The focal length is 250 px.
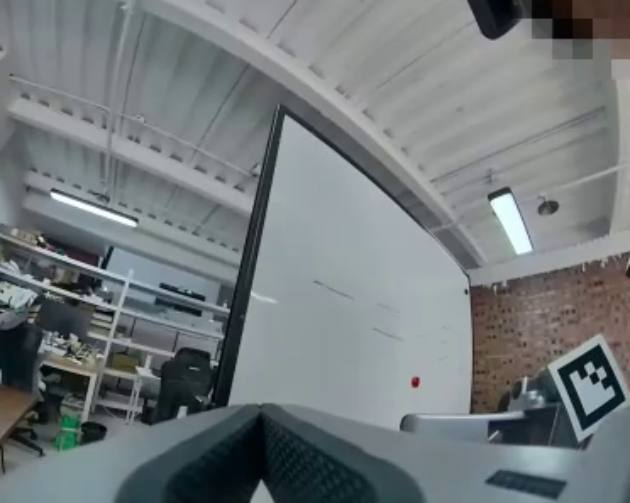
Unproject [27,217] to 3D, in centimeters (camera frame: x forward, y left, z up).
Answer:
(310.0, 548.2, 81.7)

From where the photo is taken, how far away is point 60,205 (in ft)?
10.868

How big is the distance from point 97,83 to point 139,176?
5.133 ft

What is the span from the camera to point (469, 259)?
4.191 m

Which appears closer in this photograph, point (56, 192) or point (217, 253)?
point (56, 192)

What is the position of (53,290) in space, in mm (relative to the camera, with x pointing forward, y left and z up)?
(2518, 3765, -512)

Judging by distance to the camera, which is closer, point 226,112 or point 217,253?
point 226,112

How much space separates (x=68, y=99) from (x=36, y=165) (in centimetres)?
200.1

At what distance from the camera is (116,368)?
3.053 meters

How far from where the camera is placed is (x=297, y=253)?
0.497 meters

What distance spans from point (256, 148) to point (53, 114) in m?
2.444

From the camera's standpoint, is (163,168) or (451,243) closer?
(163,168)

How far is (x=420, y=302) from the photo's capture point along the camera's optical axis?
862mm

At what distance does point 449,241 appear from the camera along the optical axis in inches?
149.97

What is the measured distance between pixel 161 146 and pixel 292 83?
1.813 metres

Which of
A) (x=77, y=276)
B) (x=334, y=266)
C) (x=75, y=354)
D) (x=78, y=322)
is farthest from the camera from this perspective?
(x=77, y=276)

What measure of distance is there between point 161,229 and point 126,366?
100.67 inches

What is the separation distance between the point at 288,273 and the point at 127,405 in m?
4.325

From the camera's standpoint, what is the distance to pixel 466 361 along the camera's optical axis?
1168 millimetres

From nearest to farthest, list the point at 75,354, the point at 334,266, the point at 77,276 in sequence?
the point at 334,266 < the point at 75,354 < the point at 77,276

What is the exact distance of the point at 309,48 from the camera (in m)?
1.656

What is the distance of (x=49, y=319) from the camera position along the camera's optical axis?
2221 millimetres

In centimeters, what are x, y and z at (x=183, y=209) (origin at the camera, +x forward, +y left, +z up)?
(383.0, 212.7, 73.5)
